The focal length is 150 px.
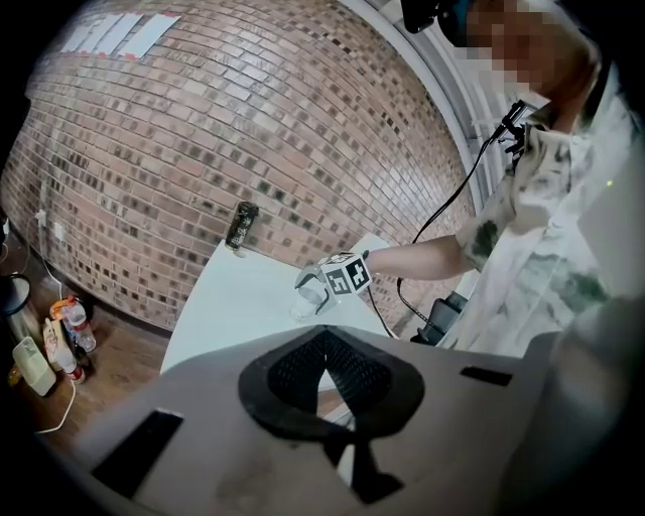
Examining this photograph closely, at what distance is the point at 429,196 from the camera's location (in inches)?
42.51

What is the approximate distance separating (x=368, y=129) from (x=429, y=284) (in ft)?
6.188

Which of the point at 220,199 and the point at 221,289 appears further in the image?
the point at 220,199

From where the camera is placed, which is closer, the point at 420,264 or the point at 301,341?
the point at 301,341

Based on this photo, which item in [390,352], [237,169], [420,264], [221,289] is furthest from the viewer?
[237,169]

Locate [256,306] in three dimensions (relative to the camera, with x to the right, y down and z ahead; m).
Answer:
(-0.175, 0.136, 0.371)

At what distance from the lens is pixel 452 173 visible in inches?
43.70

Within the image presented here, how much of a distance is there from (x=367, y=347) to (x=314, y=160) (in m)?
0.771

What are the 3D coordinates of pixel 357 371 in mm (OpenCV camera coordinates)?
(19, 65, 72)

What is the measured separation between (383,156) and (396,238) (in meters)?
0.589

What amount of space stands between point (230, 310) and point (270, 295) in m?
0.161

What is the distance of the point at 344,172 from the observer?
73.5cm

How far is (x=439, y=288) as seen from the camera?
197.8cm

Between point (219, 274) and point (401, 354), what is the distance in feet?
1.559

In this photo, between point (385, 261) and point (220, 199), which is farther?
point (220, 199)

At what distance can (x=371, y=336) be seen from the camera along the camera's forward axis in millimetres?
91

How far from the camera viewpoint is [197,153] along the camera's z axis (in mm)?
447

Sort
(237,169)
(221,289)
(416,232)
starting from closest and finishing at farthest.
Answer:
(221,289), (237,169), (416,232)

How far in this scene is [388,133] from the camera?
732mm

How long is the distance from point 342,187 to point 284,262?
1.651 ft

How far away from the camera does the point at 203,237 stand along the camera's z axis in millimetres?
584

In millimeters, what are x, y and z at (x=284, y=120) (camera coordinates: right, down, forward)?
(-168, -597, 529)

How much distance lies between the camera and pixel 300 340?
0.085 meters
